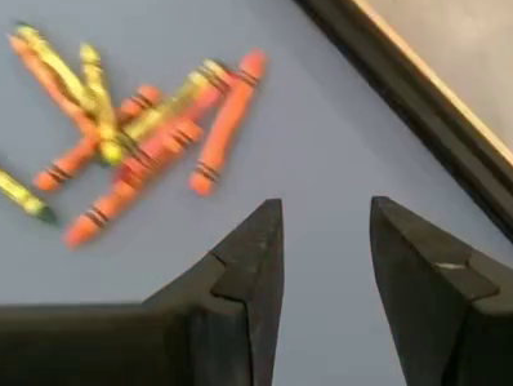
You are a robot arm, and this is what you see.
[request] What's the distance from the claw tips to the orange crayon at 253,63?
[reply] Looks like 16.6 cm.
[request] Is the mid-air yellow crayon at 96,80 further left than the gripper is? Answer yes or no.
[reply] Yes
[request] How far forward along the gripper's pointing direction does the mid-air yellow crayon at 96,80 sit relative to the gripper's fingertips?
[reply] 15.2 cm ahead.
